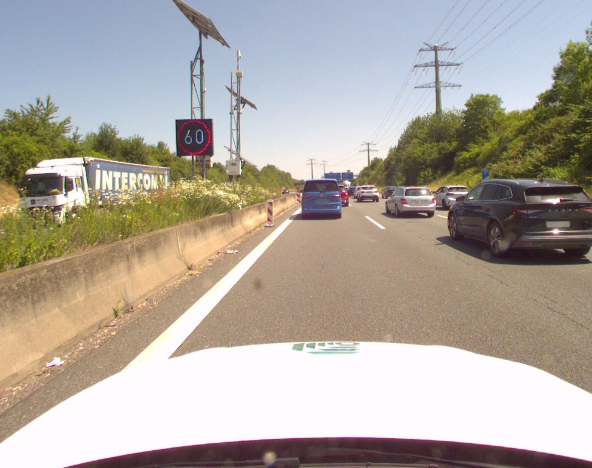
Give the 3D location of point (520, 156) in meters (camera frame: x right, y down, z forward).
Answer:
(20.09, -6.78, 35.54)

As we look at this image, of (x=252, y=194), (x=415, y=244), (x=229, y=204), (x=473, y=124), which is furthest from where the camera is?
(x=473, y=124)

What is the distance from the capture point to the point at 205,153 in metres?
12.7

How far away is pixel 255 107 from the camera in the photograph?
18.8 meters

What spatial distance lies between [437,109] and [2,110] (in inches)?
2463

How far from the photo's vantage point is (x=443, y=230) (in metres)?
13.3

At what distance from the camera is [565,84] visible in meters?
34.2

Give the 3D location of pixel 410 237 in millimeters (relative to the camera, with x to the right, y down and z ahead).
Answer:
(3330, 86, 11901)

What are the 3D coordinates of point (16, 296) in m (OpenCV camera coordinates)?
(-2.41, 0.51, 3.85)

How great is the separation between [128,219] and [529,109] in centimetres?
5184

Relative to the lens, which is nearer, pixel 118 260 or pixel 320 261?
pixel 118 260

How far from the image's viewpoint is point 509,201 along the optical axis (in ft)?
26.3

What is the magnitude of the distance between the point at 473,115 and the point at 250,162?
159 ft

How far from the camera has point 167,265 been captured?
7.09 meters

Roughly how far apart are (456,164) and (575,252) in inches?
1906

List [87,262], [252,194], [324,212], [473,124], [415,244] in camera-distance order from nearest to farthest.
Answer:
[87,262] < [415,244] < [252,194] < [324,212] < [473,124]

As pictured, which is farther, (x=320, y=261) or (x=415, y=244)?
(x=415, y=244)

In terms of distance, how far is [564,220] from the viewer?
7436 mm

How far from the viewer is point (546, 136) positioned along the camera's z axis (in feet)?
106

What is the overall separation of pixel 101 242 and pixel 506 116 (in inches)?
2284

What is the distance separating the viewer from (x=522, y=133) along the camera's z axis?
129 ft

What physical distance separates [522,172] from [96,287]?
107ft
